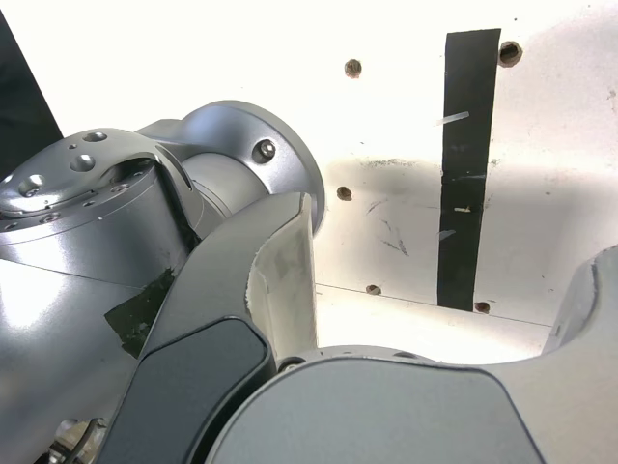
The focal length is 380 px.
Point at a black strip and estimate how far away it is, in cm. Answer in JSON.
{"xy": [470, 55], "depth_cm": 15.4}
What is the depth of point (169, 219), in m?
0.141
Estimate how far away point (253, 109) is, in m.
0.205
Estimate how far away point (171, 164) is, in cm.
14.6
